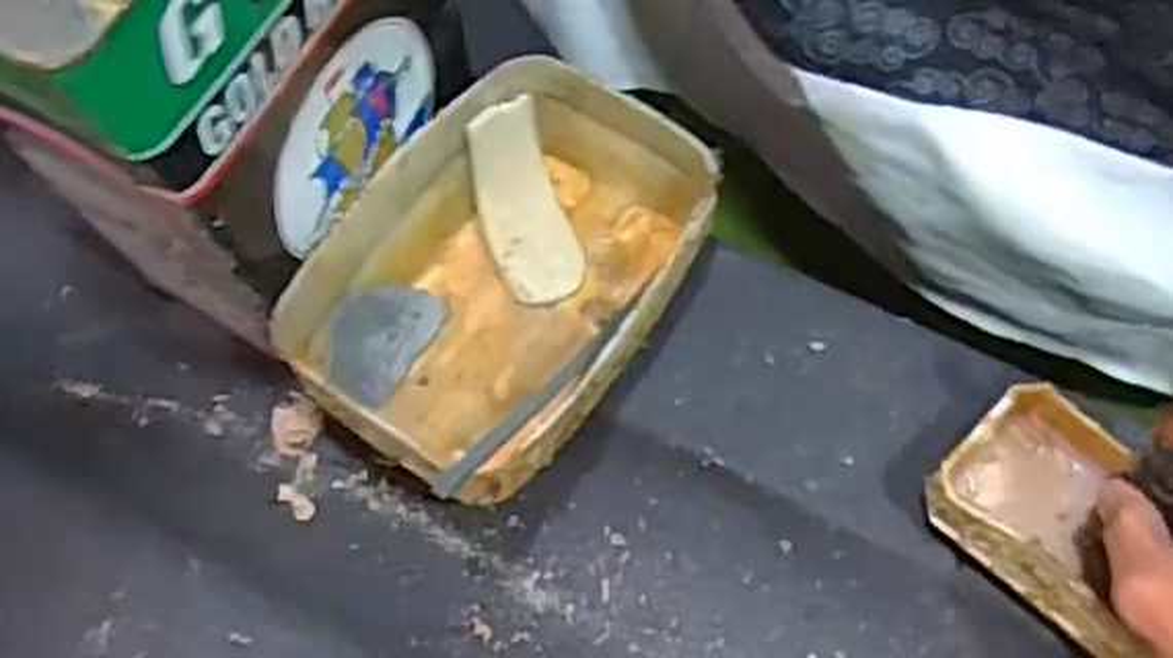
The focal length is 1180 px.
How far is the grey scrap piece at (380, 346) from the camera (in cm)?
51.4
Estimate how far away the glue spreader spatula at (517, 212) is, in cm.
53.4
